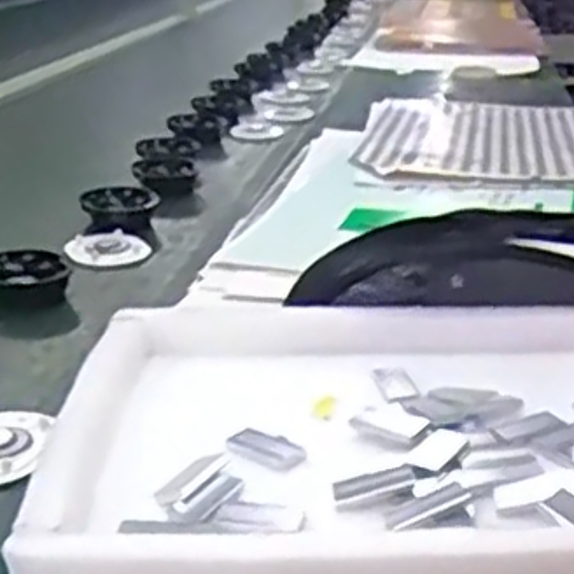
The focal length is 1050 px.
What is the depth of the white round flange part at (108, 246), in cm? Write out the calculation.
Edges: (65, 254), (149, 244)
Real size ≈ 8.0 cm
Size in pixels = √((149 − 65)² + (254 − 244)²) = 85 px
Distance = focal length × real size ÷ size in pixels = 1050 × 8.0 ÷ 85 = 98.8 cm
